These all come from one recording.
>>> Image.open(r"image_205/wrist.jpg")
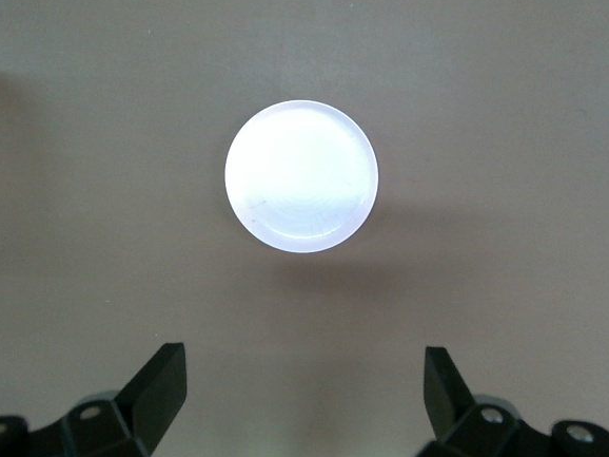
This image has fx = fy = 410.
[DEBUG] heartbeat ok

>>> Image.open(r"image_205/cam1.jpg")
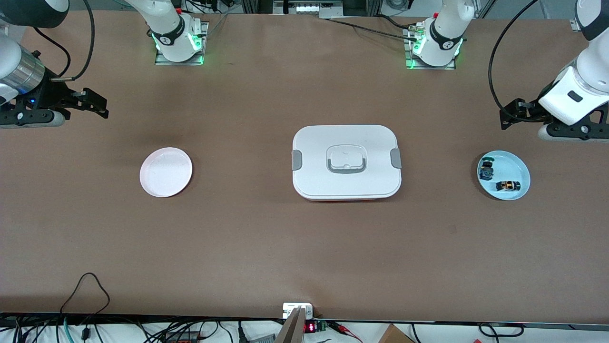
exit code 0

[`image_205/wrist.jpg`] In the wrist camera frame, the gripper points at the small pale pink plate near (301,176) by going up.
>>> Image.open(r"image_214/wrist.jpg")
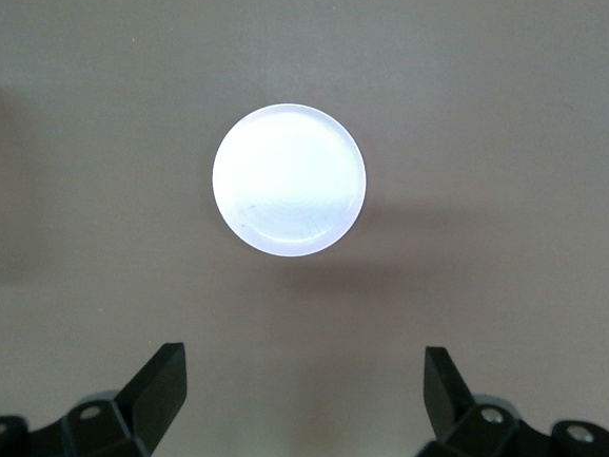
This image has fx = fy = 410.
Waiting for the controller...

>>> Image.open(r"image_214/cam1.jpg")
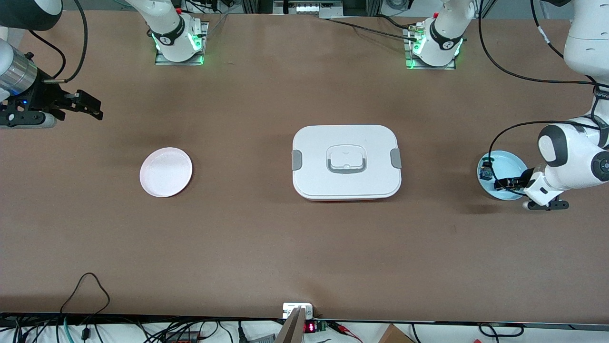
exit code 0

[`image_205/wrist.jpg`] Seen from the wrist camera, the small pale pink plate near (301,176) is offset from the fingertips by 28 millimeters left.
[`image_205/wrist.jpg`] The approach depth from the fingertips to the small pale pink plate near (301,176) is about 352 millimeters.
